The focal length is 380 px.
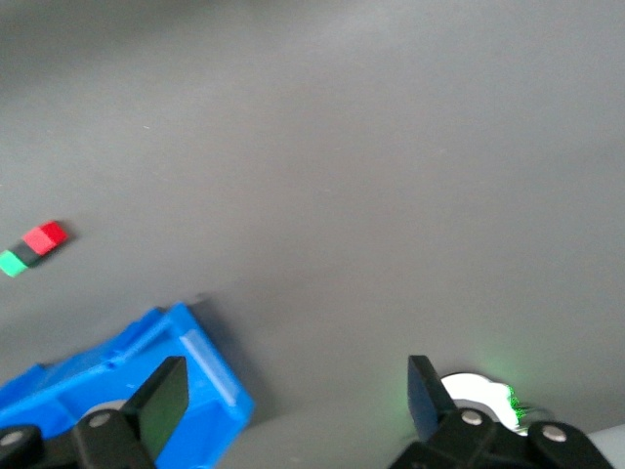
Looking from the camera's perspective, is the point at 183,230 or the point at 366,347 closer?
the point at 183,230

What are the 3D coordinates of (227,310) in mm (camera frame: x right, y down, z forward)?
(-157, 133, 676)

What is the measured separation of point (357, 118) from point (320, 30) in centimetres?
13.3

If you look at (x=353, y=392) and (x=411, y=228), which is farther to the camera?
(x=353, y=392)

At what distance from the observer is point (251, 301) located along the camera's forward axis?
0.671m

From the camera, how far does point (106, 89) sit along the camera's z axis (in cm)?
55.1

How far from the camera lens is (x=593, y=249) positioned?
2.145 ft

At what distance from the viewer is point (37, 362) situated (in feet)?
2.309

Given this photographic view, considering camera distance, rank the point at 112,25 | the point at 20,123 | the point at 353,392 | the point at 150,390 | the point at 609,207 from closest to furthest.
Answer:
1. the point at 150,390
2. the point at 112,25
3. the point at 20,123
4. the point at 609,207
5. the point at 353,392

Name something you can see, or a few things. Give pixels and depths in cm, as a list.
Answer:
- red cube (44, 237): 58.9 cm

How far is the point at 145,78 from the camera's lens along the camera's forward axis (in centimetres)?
54.8

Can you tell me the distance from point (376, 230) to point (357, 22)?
0.311 meters

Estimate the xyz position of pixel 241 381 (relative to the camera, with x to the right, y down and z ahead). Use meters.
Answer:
(-0.142, 0.281, 0.727)

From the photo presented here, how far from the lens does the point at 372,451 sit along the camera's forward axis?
79.6cm

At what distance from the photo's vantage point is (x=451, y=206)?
0.623 m

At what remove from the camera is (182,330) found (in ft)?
2.007

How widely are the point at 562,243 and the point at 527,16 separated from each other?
0.369m

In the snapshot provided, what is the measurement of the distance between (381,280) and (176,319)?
1.149 ft
